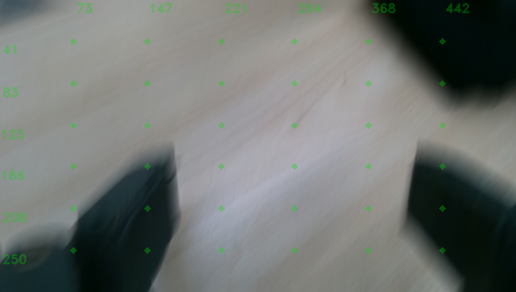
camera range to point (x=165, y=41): 156 mm
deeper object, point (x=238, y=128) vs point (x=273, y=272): point (x=238, y=128)
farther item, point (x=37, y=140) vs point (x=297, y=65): point (x=297, y=65)
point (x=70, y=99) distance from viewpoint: 135 mm
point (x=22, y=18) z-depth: 152 mm
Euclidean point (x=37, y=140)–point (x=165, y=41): 71 mm
